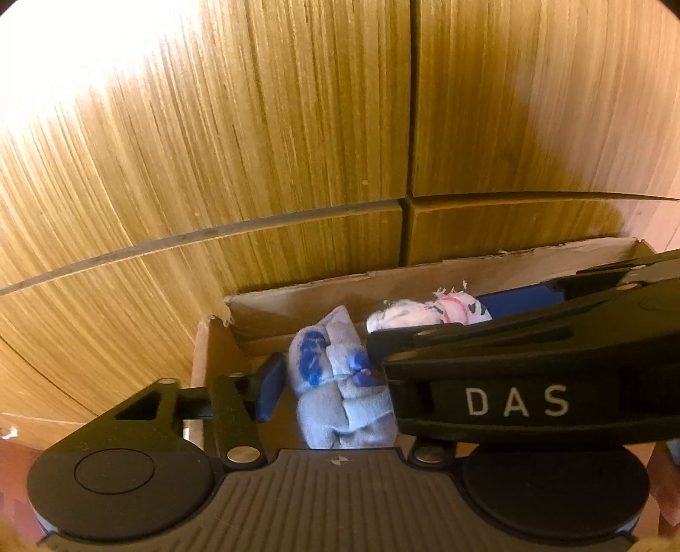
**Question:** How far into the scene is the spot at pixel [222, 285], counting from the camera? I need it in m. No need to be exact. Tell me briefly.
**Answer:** Its depth is about 0.19 meters.

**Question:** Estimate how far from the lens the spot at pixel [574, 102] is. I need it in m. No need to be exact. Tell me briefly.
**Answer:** Approximately 0.14 meters.

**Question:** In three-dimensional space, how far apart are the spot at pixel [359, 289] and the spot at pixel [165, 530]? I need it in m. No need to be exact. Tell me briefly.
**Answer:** Somewhere around 0.19 meters.

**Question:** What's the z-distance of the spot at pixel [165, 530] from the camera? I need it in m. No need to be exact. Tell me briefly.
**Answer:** Looks like 0.04 meters.

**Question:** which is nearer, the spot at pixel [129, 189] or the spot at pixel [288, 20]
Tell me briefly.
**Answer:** The closer one is the spot at pixel [288, 20].

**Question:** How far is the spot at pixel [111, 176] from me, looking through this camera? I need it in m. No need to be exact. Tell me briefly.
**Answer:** 0.12 meters, roughly.

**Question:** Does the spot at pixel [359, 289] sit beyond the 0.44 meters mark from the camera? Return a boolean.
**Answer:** False

